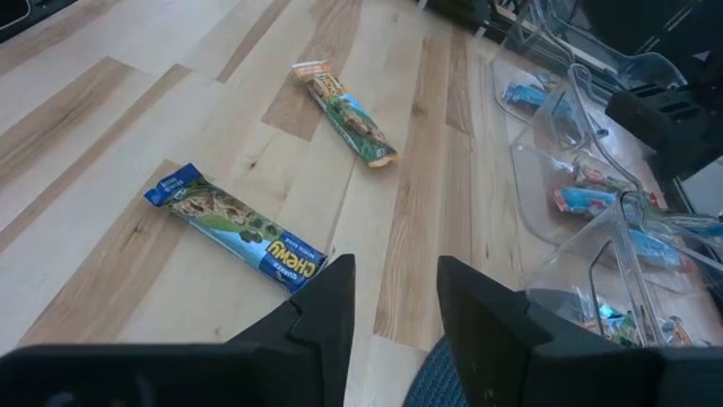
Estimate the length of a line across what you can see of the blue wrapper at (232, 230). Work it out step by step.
Real size ≈ 3.0 cm
Edges: (222, 246), (248, 207)
Size in the image = √((248 - 222)² + (246 - 207)²) = 47 px
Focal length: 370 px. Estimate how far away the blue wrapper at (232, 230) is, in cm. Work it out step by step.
Depth = focal length · real size / size in the image = 370 · 3.0 / 47 = 23.6 cm
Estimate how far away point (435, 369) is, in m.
0.248
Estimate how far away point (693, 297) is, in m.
0.410
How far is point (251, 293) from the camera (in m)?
0.232
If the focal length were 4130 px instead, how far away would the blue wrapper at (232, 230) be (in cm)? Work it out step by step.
Depth = focal length · real size / size in the image = 4130 · 3.0 / 47 = 263.6 cm
